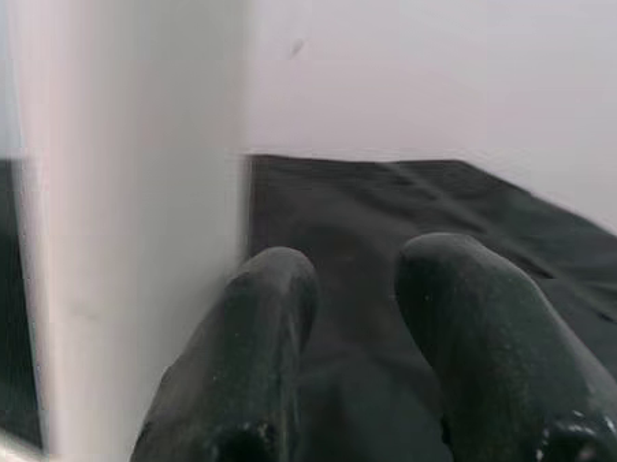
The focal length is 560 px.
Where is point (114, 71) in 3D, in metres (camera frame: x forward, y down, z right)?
(0.074, -0.021, -0.026)

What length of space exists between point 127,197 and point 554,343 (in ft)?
0.195

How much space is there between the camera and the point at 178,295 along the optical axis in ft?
0.299

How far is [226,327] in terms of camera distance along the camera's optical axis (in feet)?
0.226

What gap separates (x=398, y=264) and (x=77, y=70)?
0.202ft

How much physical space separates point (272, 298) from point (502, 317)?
29mm

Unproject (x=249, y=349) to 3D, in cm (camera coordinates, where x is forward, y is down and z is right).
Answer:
(6.5, 1.4, -0.7)

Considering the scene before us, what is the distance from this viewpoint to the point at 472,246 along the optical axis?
8.6cm

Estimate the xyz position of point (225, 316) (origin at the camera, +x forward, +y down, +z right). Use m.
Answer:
(0.071, 0.011, -0.011)

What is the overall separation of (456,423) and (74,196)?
0.060m

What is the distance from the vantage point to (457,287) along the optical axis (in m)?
0.076

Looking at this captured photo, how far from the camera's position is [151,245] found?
0.282 feet

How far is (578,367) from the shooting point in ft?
0.203

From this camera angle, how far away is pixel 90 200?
79mm

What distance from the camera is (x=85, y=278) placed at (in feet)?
0.282

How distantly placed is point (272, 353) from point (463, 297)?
26mm

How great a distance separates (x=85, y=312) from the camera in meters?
0.090
